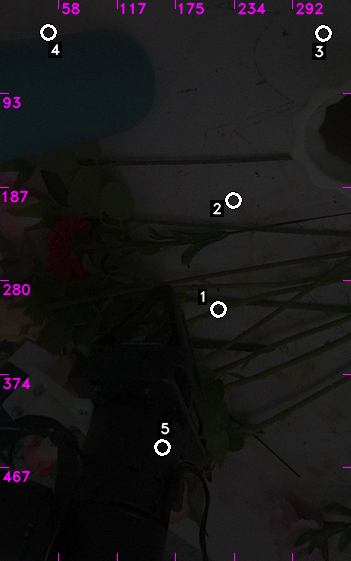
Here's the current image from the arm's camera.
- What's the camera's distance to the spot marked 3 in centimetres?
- 30.6cm.
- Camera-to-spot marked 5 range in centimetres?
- 29.6cm.
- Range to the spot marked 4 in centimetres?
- 40.9cm.
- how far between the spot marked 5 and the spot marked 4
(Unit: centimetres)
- 38.2cm.
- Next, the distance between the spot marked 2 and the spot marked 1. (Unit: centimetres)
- 11.3cm.
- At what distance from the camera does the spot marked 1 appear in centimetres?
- 46.6cm.
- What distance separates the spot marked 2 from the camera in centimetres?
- 41.5cm.
